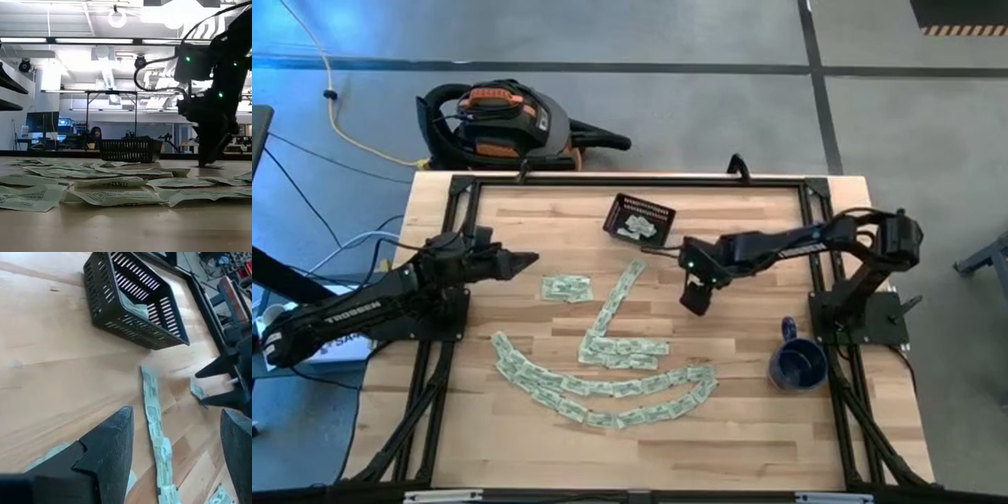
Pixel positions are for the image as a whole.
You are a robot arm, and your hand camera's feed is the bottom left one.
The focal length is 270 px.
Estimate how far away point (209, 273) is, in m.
4.258
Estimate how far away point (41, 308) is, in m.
0.251
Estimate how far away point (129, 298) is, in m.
0.409
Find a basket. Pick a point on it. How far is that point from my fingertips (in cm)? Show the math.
Where the fingertips would meet: at (181, 423), depth ≈ 11.0 cm
Basket: at (134, 298), depth ≈ 41.5 cm
Ahead = object depth − fingertip depth = 41.5 − 11.0 = 30.5 cm
Right of the fingertips ≈ -4.5 cm
Down from the fingertips ≈ -13.8 cm
Total distance = √(ahead² + right² + down²) = √(30.5² + (-4.5)² + (-13.8)²) = 33.8 cm
